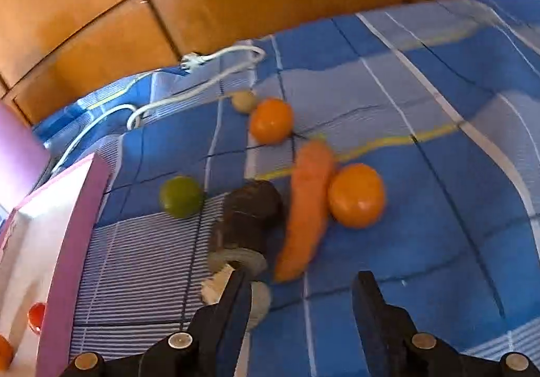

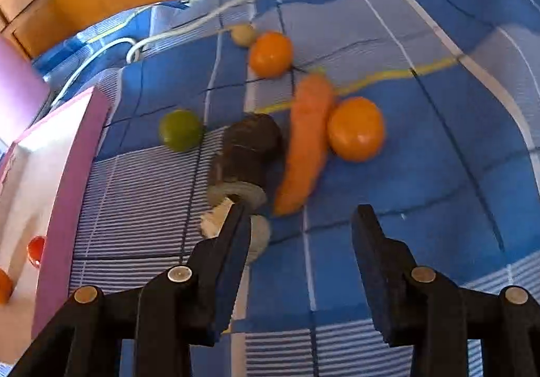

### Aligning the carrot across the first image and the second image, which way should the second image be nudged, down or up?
down

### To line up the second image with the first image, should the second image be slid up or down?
down

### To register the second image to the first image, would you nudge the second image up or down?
down

